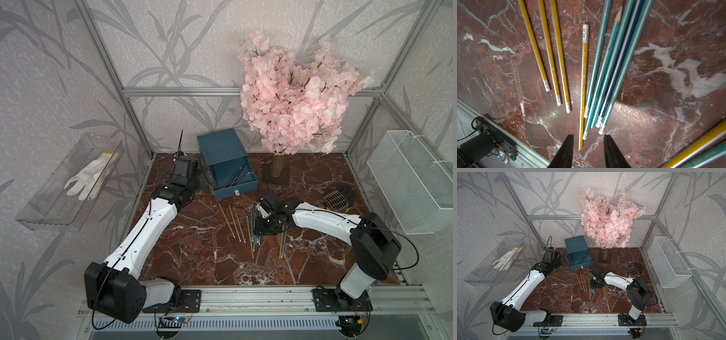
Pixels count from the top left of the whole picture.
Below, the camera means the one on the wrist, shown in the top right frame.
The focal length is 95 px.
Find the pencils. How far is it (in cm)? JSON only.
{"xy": [584, 65], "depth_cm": 12.6}
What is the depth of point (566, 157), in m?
0.066
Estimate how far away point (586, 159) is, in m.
0.183
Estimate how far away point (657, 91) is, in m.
0.106
